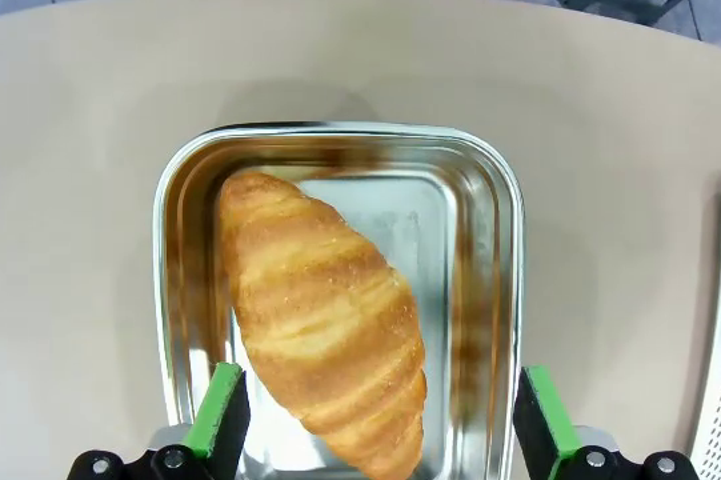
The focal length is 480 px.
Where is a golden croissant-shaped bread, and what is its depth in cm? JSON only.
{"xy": [327, 314], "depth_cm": 16.7}
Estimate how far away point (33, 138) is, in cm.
19.1
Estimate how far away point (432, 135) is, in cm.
15.9
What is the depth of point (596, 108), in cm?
21.9
